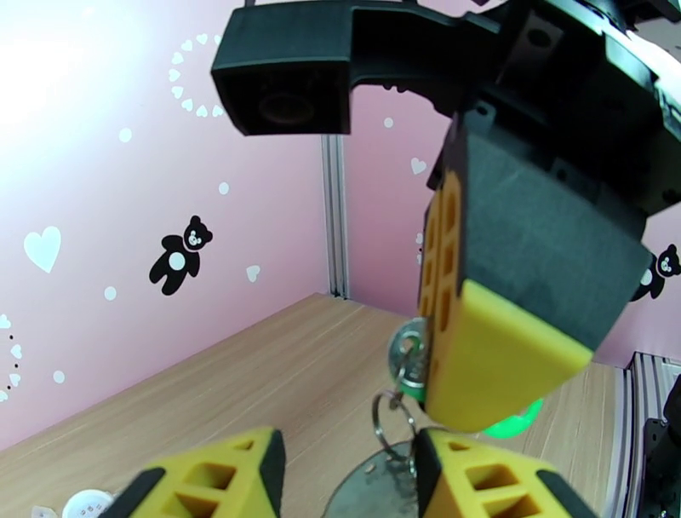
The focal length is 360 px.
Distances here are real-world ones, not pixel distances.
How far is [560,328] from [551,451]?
1.354 ft

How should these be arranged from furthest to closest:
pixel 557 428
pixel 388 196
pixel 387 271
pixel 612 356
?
1. pixel 387 271
2. pixel 388 196
3. pixel 612 356
4. pixel 557 428

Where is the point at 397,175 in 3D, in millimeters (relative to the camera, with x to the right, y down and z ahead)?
(101, -198, 754)

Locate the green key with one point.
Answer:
[518,419]

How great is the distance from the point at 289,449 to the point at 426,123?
24.96 inches

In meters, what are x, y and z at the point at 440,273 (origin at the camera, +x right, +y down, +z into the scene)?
(0.021, 0.001, 0.082)

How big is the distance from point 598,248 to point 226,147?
66.5 centimetres

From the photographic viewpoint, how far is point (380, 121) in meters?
0.737

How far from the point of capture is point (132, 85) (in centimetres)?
43.9

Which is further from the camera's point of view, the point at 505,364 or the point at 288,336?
the point at 288,336

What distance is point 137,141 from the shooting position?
476 millimetres

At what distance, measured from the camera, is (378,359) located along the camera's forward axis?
23.15 inches

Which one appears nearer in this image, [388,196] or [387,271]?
[388,196]

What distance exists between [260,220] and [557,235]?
0.698 meters

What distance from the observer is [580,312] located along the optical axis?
61 millimetres

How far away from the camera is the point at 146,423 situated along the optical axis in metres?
0.423

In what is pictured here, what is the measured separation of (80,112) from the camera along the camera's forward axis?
37.8 cm

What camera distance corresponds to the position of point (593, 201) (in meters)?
0.072
